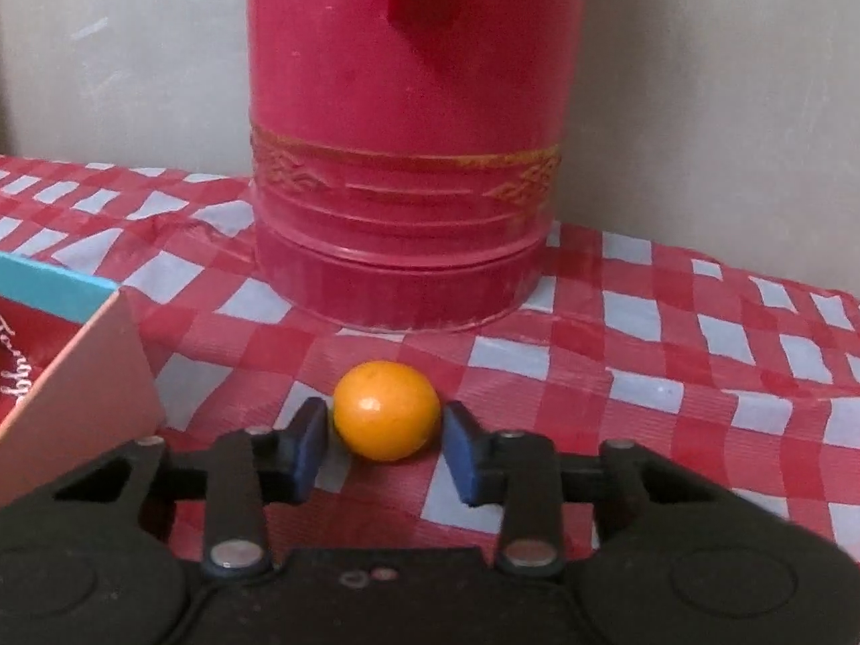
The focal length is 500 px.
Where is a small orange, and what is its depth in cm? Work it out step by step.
Location: (385, 411)
Edges: (386, 361), (386, 461)
Apparent span = 461 - 361 = 100 px
True span ≈ 3.1 cm
Depth = focal length × true span / apparent span = 500 × 3.1 / 100 = 15.5 cm
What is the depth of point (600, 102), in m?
0.271
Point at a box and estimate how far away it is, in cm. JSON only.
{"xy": [57, 387], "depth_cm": 10.5}
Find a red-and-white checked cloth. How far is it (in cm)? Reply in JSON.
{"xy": [794, 393], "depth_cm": 17.1}
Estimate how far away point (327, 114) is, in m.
0.165
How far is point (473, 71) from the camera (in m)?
0.151
